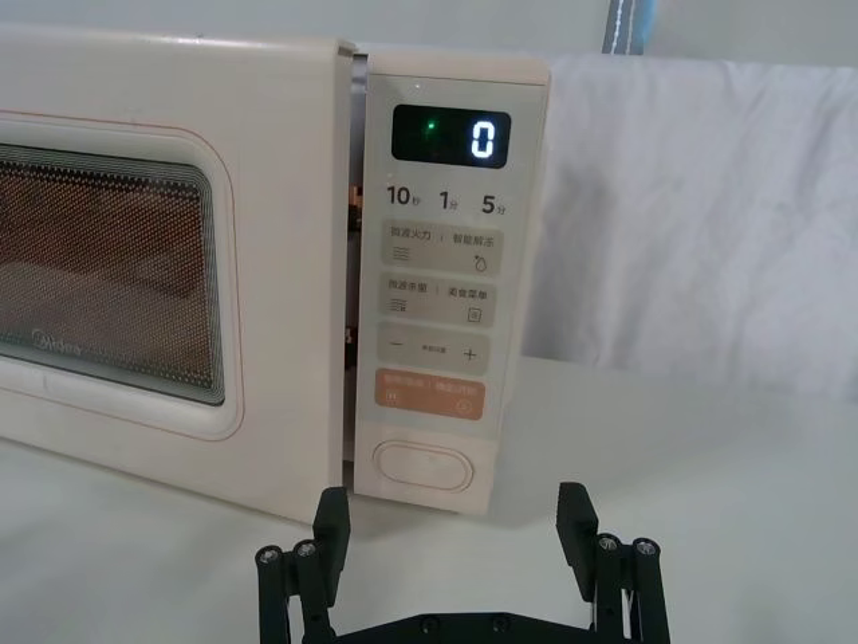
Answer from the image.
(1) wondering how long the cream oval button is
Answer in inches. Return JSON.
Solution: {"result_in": 2.3}
